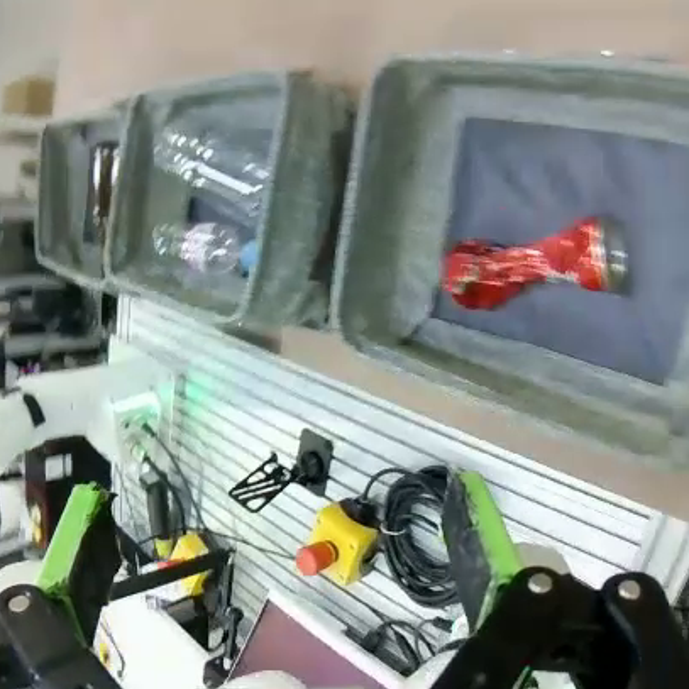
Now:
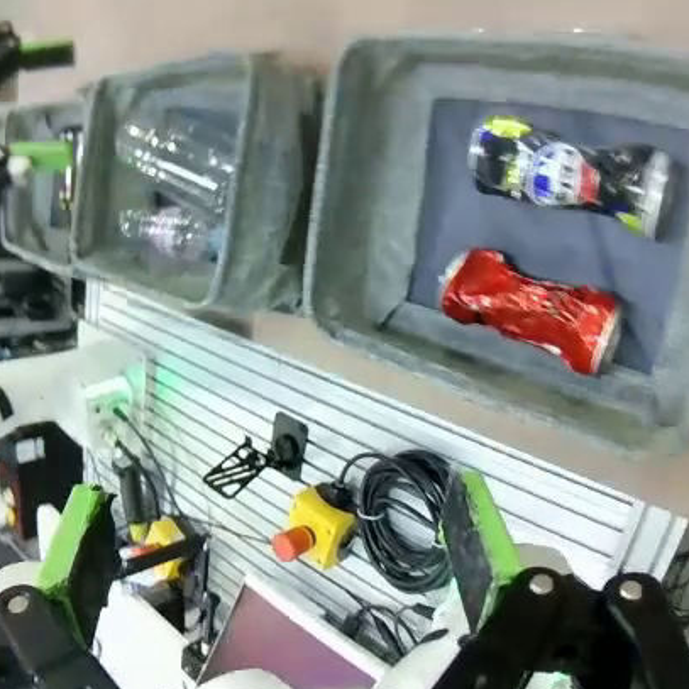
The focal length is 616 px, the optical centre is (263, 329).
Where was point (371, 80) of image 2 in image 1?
[403, 99]
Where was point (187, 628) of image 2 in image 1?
[211, 647]
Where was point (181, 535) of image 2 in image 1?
[206, 550]
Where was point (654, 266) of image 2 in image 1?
[669, 282]
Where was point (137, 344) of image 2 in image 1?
[167, 360]
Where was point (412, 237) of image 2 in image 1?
[439, 255]
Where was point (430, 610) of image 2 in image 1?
[449, 623]
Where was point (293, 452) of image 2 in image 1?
[318, 468]
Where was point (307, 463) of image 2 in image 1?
[332, 479]
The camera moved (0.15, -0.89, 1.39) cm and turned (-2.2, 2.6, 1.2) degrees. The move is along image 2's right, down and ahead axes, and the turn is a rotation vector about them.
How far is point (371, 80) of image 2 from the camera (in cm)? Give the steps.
Match in image 1: (403, 99)
Lens distortion: too large to triangulate
Estimated depth ≈ 43.2 cm
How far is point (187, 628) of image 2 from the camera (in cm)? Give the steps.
Match in image 1: (211, 647)
Lens distortion: too large to triangulate
Estimated depth ≈ 96.1 cm
